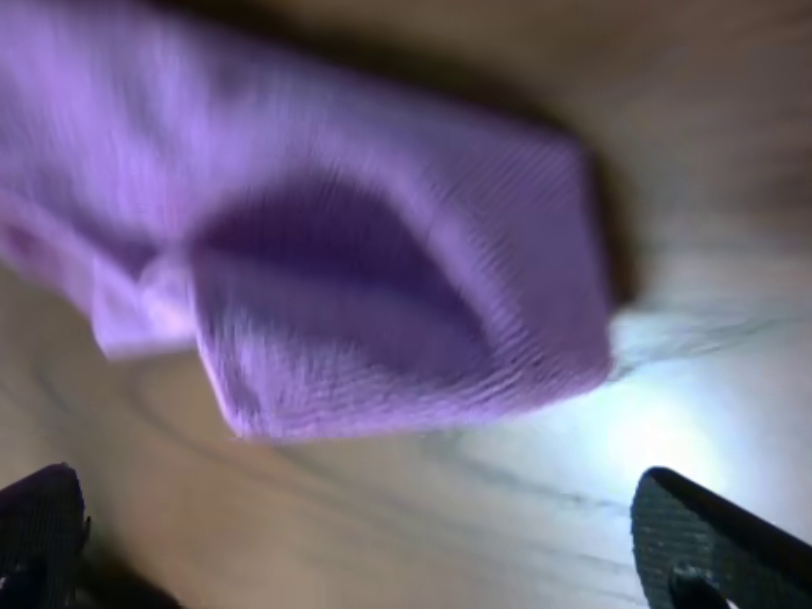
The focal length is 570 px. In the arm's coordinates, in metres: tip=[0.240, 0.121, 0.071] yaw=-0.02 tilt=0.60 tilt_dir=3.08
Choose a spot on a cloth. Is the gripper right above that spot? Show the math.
Cloth: at (275, 210)
Spot straight below the gripper: (430, 425)
Gap right in the picture ≈ -0.059 m
Gap up in the picture ≈ 0.033 m
Picture right, in the arm's axes = (cos(yaw), sin(yaw)) = (cos(-0.02), sin(-0.02)) = (1.000, -0.020)
Picture up, in the arm's axes = (-sin(yaw), cos(yaw)) = (0.020, 1.000)
Move = gap right × picture right + gap up × picture up = -0.059 × (1.000, -0.020) + 0.033 × (0.020, 1.000) = (-0.058, 0.034) m
Target = tip + move = (0.240, 0.121) + (-0.058, 0.034) = (0.182, 0.155) m
Distance to move = √((-0.058)² + 0.034²) = 0.067 m
Lined up (within 0.02 m)? 0.067 ≥ 0.02, so no
